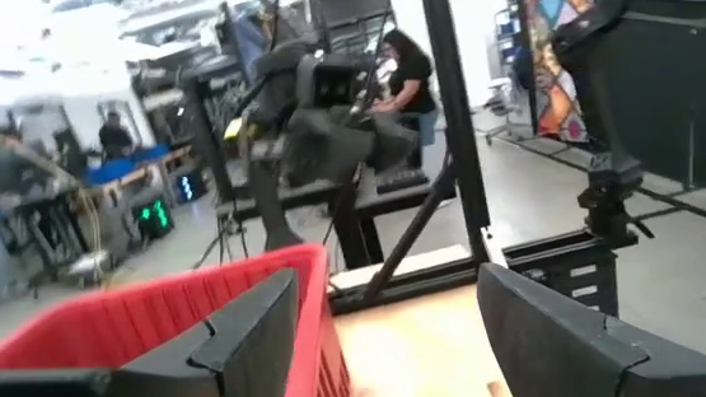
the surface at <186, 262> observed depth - 383.5 centimeters
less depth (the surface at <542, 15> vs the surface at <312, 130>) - the surface at <312, 130>
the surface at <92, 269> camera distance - 388.0 centimeters
